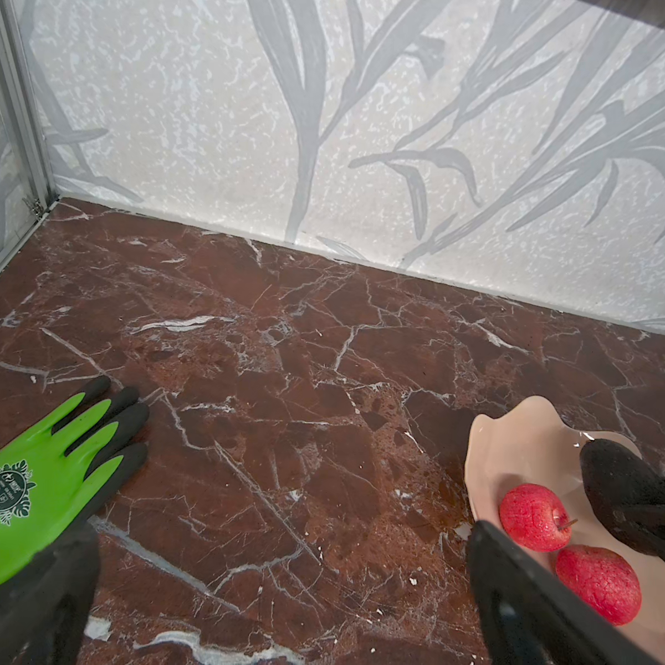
Prompt: do i go right to grab the fruit bowl at pixel (525, 446)?
Response: yes

Prompt: lateral offset of the small round red apple at pixel (533, 513) from the gripper fingers? Reply in plain English.
Response: For the fingers to line up with the small round red apple at pixel (533, 513), the hand should shift 9 inches to the right.

Prompt: Depth to the small round red apple at pixel (533, 513), please. Reply in plain English.
Response: The depth of the small round red apple at pixel (533, 513) is 13 inches.

Prompt: How far to go forward till I'm level with the fruit bowl at pixel (525, 446)? Reply in plain English.
Response: The fruit bowl at pixel (525, 446) lies ahead of the gripper tips, along the gripper axis, by 10 inches.

